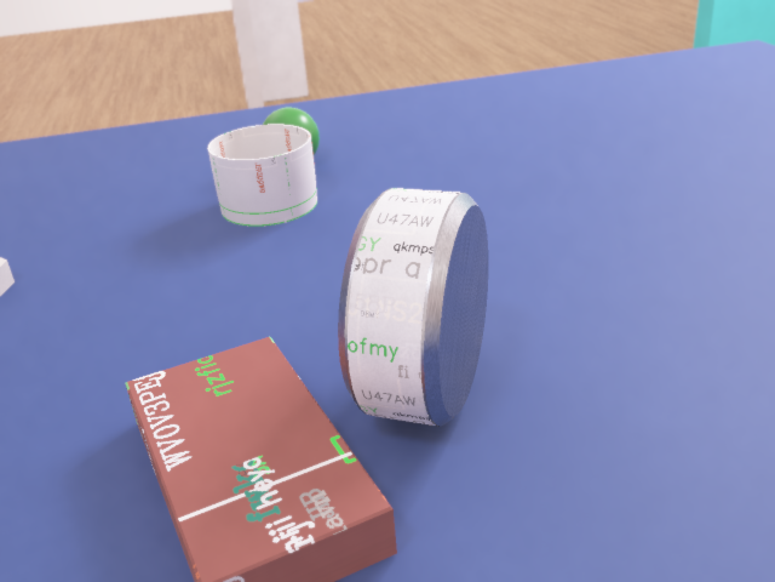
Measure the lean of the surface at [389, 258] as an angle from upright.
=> 53 deg
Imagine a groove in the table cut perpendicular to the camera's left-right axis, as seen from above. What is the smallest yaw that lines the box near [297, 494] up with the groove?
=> 24 deg
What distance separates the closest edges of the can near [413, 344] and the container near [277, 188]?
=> 148 millimetres
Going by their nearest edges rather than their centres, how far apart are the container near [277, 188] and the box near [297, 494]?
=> 151 millimetres
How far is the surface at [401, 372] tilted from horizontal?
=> 88 deg
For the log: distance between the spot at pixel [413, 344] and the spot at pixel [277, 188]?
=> 228 millimetres
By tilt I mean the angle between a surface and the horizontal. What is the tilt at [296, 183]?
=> 89 deg
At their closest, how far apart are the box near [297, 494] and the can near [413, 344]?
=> 11 millimetres
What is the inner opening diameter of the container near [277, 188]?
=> 58 millimetres
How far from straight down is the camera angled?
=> 60 deg
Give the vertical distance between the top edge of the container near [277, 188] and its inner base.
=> 38 millimetres
